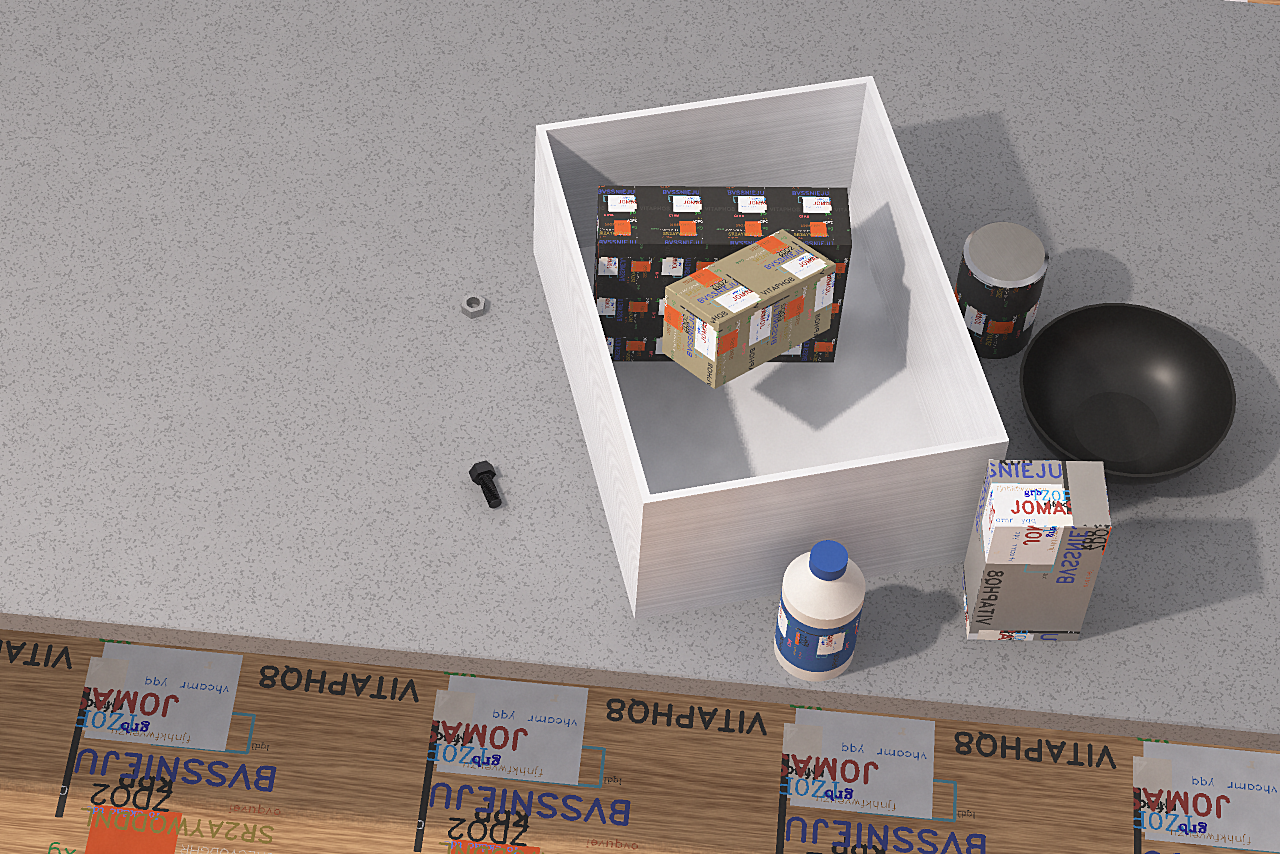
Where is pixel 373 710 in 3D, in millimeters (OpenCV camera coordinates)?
(-284, 302, 3196)

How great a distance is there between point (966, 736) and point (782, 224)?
88.4 centimetres

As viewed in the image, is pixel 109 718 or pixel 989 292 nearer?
pixel 989 292

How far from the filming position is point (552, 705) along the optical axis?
3209 millimetres

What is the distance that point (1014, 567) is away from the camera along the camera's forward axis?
239.2cm

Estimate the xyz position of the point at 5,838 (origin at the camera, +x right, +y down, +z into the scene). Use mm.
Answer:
(-654, 424, 3088)

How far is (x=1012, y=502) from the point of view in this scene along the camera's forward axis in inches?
92.78

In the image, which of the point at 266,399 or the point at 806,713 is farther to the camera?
the point at 806,713

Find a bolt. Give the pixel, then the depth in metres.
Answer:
[486, 482], 2.535 metres

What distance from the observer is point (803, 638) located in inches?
94.58

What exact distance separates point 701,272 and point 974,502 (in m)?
0.292

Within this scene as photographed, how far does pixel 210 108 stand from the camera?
2787 mm

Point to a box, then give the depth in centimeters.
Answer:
(1035, 549), 237.1 centimeters

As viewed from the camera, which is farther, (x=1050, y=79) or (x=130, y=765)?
(x=130, y=765)

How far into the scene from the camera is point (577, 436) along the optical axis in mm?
2585

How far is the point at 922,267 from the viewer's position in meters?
2.532

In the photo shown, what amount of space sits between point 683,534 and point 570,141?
39.5cm

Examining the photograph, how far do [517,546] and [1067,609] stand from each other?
0.459 metres

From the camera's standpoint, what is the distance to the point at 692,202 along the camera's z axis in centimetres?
252.6
